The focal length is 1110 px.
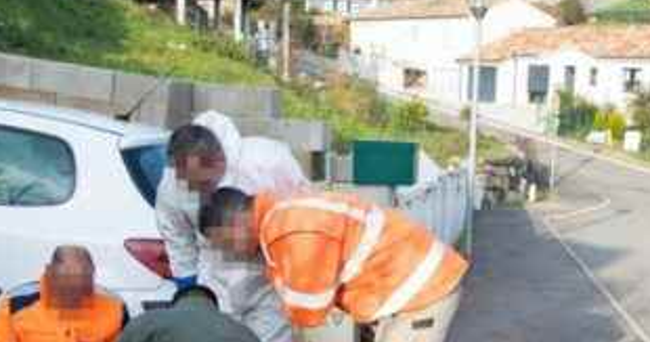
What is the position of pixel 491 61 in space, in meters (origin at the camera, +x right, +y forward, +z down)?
(9.85, 65.62, -6.38)

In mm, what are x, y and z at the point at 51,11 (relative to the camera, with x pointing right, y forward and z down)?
(-5056, 20967, -2924)

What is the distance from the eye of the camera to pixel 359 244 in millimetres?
4438

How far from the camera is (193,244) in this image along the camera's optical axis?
5370 mm

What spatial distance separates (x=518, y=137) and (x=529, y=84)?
15181 millimetres

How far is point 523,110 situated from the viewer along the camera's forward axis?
2351 inches

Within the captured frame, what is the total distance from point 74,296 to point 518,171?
96.5 feet

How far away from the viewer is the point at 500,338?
32.4 feet

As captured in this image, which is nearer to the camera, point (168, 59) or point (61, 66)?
point (61, 66)

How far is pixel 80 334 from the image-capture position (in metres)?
4.40

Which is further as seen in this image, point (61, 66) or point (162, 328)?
point (61, 66)

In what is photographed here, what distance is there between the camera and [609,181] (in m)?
39.0

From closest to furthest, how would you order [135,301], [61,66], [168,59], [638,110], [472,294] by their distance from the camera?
[135,301] → [61,66] → [472,294] → [168,59] → [638,110]

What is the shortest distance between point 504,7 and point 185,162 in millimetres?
70918

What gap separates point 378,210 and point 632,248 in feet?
52.8

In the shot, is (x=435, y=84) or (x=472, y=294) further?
(x=435, y=84)

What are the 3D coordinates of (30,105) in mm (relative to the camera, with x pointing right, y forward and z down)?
(-1676, 6412, -364)

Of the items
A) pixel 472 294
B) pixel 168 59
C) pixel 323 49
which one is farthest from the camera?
pixel 323 49

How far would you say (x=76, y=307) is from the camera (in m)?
4.40

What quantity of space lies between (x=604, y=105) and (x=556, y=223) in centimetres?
3420

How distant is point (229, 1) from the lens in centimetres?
5272

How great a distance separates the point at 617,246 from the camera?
19988 millimetres

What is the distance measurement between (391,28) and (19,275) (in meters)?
69.0
